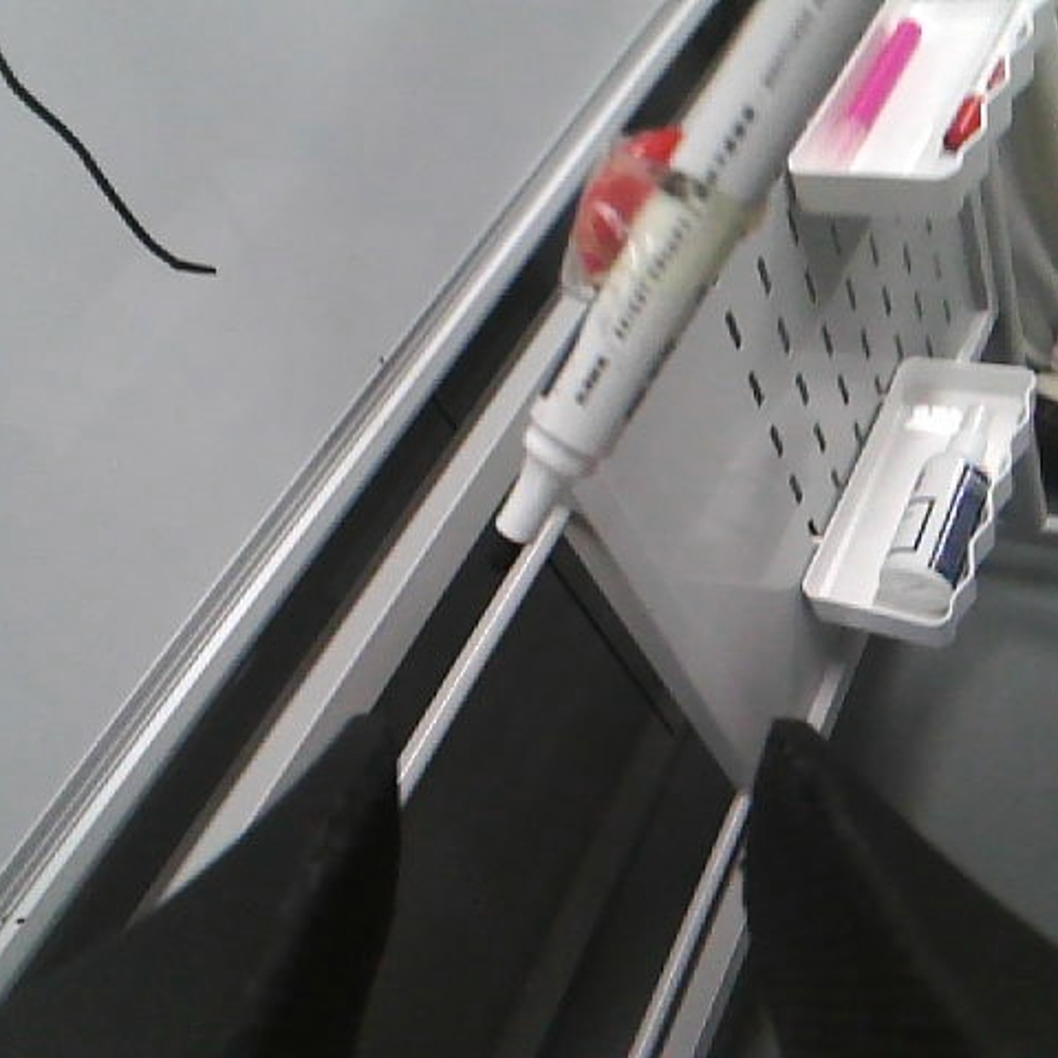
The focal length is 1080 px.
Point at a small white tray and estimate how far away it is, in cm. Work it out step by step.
Position in the image: (931, 397)
Endpoints: (857, 470), (994, 518)
Size in the image = √((994 - 857)² + (518 - 470)²) = 145 px
Physical size ≈ 8.6 cm
Distance = focal length × physical size / size in the image = 1080 × 8.6 / 145 = 64.1 cm
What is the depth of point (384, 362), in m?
0.332
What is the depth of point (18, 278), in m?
0.241
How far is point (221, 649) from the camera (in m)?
0.294
